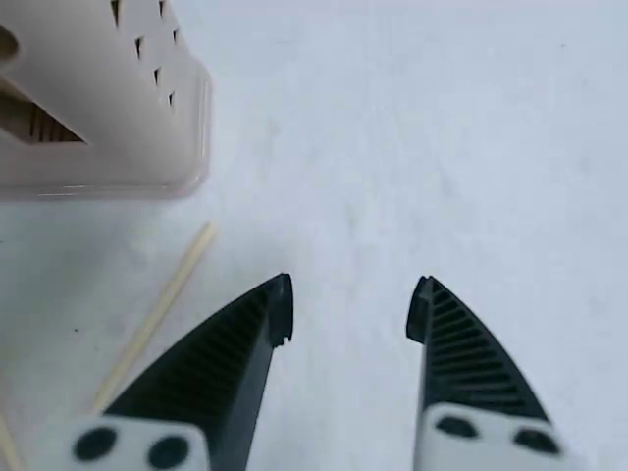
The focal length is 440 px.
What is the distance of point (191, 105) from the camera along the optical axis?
19.5cm

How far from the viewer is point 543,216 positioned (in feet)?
0.662

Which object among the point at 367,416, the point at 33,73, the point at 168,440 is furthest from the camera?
the point at 367,416

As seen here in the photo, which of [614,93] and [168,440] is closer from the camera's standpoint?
[168,440]

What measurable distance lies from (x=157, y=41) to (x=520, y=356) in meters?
0.188

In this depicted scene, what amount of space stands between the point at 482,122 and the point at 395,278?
8.5cm

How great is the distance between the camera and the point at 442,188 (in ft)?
0.675

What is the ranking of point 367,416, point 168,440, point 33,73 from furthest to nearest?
1. point 367,416
2. point 33,73
3. point 168,440

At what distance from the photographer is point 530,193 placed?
0.204m

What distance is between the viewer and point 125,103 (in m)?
0.136

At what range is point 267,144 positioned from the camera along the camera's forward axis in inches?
8.36

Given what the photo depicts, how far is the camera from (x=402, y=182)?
0.679 ft

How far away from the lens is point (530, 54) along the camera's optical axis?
217 mm

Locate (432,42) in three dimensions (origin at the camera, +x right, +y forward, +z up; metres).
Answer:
(0.061, 0.220, 0.092)

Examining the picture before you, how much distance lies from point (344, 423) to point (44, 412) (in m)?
0.129

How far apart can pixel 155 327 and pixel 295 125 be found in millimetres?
113

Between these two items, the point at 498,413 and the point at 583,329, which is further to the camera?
the point at 583,329

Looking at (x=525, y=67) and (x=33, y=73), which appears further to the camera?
(x=525, y=67)

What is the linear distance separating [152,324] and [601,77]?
0.787ft

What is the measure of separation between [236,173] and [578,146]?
0.159 meters

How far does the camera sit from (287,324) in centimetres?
12.9

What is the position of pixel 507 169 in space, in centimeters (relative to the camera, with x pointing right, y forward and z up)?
(9.2, 20.7, 2.8)

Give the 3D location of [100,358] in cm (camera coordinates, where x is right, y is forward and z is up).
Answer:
(-9.1, 19.5, -5.6)
